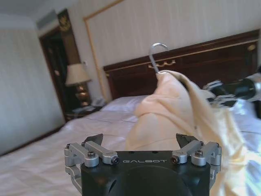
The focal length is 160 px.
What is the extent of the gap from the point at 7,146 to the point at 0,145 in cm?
10.5

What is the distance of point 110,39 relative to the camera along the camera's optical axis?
7.859ft

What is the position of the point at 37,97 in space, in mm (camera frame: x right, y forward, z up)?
(-2014, 3416, 53)

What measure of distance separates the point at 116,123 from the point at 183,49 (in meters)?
1.125

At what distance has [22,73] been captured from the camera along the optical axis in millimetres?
3218

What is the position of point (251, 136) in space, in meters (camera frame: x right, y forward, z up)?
(0.615, 0.817, -0.184)

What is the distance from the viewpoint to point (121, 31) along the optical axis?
7.382ft

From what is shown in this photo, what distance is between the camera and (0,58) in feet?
9.634

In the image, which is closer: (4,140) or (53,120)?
(4,140)

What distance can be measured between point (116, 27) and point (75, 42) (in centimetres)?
96.4

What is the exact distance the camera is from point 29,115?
327.8 cm

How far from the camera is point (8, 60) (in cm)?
303.3

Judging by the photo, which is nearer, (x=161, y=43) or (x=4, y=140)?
(x=161, y=43)

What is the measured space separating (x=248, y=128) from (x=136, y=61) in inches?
62.34

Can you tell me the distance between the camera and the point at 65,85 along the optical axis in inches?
147.27

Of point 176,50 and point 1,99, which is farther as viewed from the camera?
point 1,99

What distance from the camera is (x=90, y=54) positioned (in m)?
2.715
